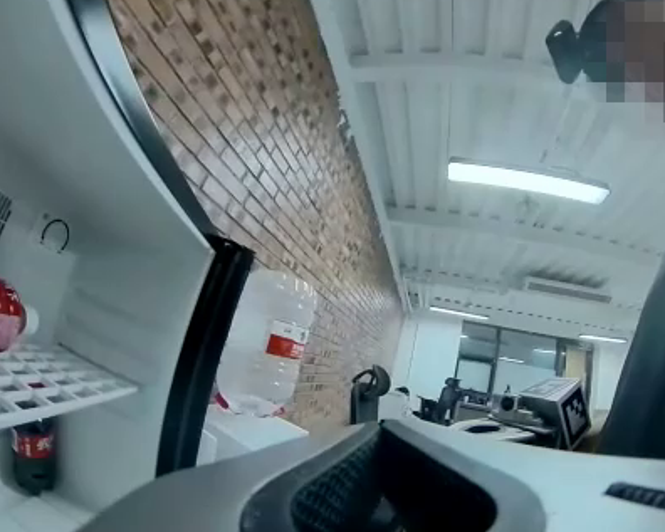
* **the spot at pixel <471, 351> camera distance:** 384 centimetres.
